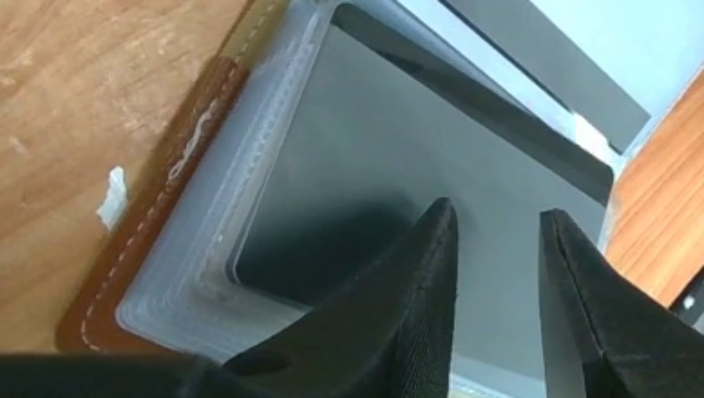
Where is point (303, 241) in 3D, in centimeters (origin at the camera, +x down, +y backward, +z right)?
(0.7, -14.4, -0.8)

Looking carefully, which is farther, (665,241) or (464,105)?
(665,241)

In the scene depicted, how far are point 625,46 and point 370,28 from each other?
66 millimetres

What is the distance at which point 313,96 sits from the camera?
142 millimetres

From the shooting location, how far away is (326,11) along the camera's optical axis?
5.66 inches

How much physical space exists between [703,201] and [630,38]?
83 millimetres

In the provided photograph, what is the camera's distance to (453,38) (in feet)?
0.511

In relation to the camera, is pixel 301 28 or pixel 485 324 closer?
pixel 301 28

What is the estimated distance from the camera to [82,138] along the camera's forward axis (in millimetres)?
142

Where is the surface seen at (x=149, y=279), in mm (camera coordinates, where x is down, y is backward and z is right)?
(13, -140, -33)

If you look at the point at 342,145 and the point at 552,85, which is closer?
the point at 342,145

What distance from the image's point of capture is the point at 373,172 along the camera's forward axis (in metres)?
0.149

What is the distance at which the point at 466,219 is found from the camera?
0.529 feet

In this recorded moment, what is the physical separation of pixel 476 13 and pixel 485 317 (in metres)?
0.064

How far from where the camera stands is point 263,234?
5.51 inches

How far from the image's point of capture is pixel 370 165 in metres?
0.149

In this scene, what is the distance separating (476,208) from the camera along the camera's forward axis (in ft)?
0.532

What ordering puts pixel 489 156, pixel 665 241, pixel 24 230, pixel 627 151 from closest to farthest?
pixel 24 230 < pixel 489 156 < pixel 627 151 < pixel 665 241

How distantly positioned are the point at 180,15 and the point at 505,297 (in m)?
0.086

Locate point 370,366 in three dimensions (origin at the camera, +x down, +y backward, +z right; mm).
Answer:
(16, -76, 2)

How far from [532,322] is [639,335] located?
9.1 centimetres

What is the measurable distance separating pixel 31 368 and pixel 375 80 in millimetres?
115

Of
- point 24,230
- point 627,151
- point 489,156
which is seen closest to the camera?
point 24,230
